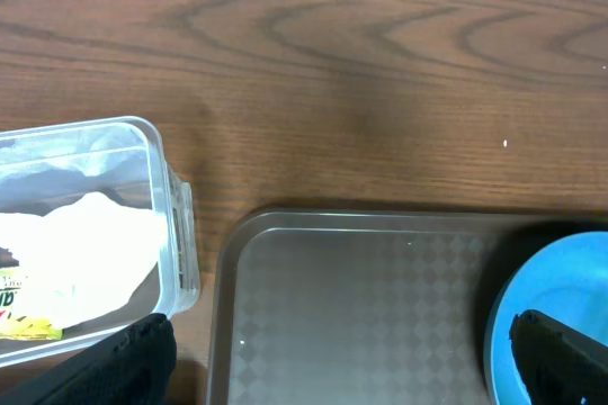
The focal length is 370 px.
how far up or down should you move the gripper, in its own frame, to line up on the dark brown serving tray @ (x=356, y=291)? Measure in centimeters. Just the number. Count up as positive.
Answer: -13.0
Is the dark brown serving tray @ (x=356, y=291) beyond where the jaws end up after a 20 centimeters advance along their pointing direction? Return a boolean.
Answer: False
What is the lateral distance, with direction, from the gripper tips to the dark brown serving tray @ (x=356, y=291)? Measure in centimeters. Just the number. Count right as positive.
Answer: +1.4
